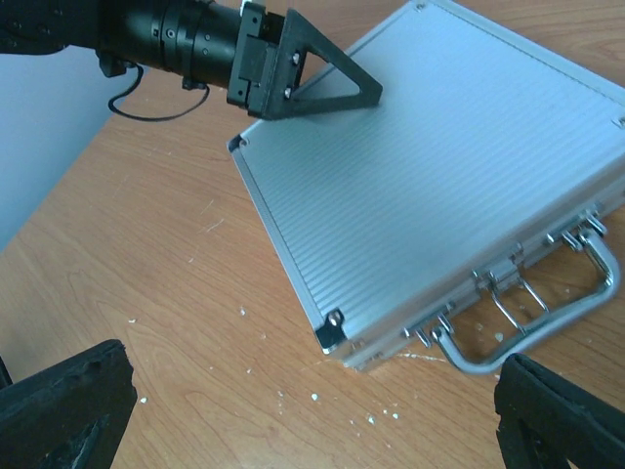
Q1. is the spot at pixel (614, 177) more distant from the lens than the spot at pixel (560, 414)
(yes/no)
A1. yes

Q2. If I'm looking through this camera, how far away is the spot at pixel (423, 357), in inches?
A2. roughly 9.3 in

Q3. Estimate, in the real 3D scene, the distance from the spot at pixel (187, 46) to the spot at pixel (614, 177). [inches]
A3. roughly 10.3 in

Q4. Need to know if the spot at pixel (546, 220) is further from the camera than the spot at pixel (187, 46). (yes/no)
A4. no

